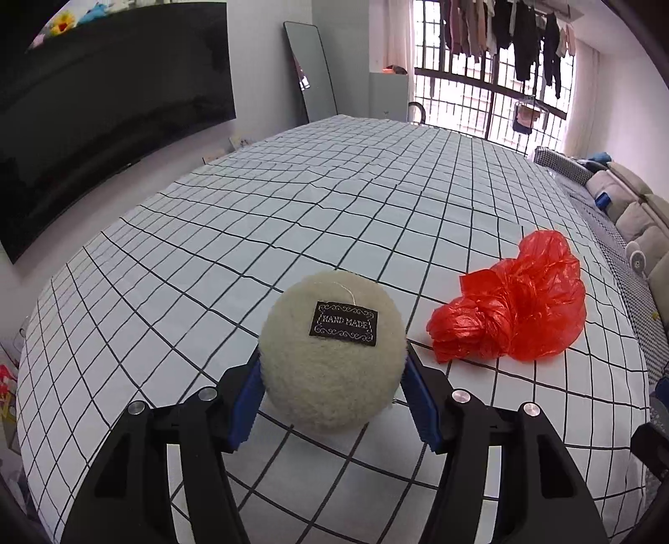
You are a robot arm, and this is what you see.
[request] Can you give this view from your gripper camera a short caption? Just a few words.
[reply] Gripper at a fluffy cream ball
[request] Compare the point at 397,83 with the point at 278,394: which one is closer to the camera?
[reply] point at 278,394
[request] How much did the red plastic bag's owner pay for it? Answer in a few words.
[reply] Can't tell from the photo.
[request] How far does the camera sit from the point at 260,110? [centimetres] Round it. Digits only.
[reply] 143
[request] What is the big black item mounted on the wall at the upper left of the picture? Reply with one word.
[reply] Television
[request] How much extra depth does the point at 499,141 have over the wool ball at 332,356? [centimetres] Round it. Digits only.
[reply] 263
